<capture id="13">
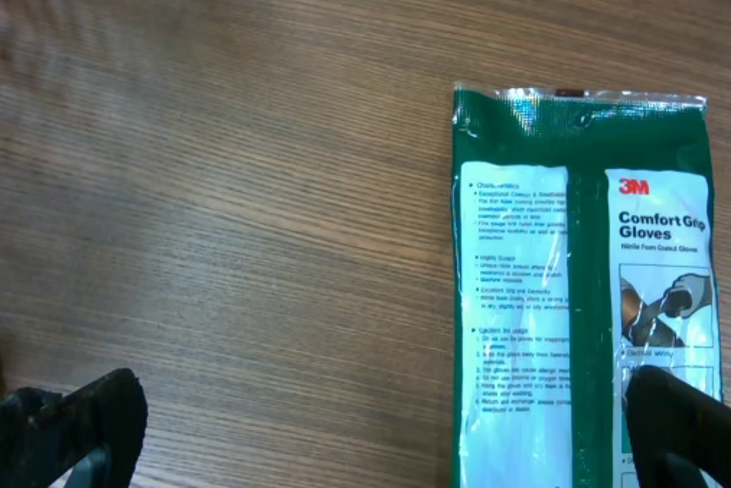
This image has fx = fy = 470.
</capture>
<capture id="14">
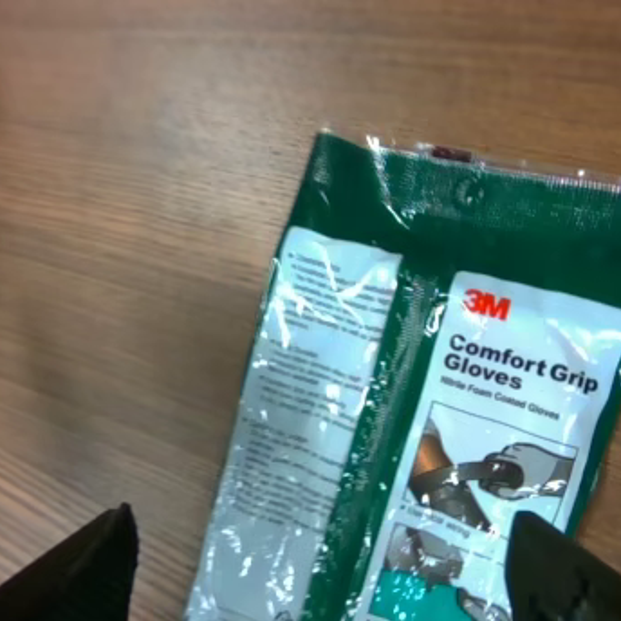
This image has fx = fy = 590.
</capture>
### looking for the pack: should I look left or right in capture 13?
Right

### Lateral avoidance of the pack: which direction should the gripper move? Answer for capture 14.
Left

